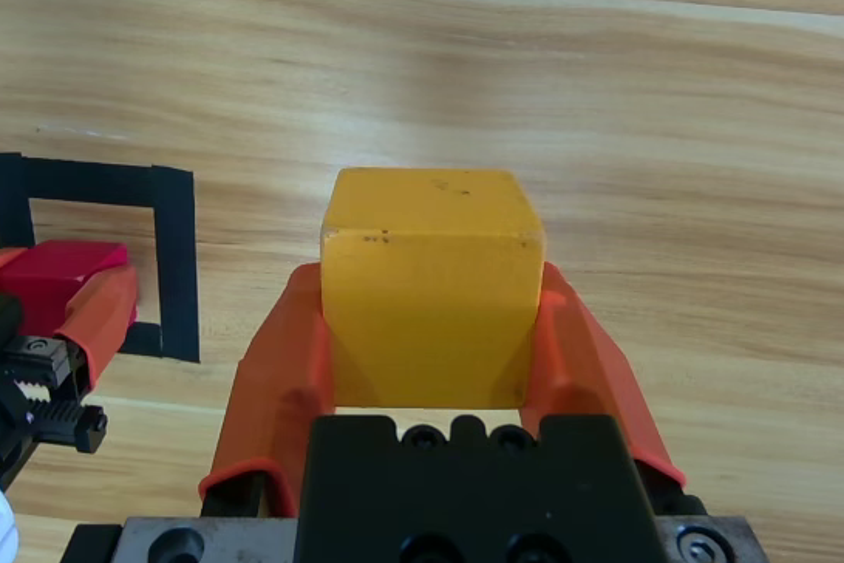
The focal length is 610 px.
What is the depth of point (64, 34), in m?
0.26
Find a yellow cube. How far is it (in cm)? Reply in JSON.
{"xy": [432, 252], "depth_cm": 11.1}
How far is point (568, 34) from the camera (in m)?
0.25
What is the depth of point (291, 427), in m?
0.10
